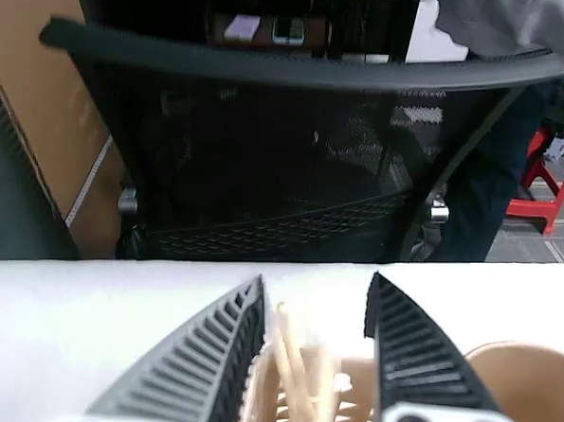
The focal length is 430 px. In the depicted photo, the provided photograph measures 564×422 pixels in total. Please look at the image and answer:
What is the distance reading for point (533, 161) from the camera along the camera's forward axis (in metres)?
1.356

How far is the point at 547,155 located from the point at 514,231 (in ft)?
0.804

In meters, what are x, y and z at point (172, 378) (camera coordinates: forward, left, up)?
(0.086, 0.022, -0.033)

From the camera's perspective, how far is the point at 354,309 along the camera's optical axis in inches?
14.62

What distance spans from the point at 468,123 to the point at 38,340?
0.468 meters

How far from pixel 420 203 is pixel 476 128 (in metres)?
0.132

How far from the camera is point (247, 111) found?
0.448 metres

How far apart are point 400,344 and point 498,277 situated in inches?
13.64

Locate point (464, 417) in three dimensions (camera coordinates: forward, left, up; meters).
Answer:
(0.075, -0.031, -0.035)

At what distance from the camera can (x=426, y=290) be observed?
15.09 inches

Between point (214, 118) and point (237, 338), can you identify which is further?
point (214, 118)

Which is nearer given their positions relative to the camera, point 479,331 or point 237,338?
point 237,338

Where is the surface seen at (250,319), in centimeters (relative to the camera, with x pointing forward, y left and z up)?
(11.1, 0.8, -2.8)

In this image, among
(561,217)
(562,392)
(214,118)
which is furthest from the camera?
(561,217)

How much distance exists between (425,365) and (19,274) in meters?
0.375

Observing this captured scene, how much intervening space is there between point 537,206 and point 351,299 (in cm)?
113.8

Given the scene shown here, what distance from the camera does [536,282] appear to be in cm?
39.6

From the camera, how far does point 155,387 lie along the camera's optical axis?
0.275 feet

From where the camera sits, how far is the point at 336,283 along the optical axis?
0.389 metres

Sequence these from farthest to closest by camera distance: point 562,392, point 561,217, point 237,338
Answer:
point 561,217, point 562,392, point 237,338

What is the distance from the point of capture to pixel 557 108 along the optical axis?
117.9cm

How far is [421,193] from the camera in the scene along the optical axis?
0.577 meters

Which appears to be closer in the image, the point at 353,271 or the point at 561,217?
the point at 353,271
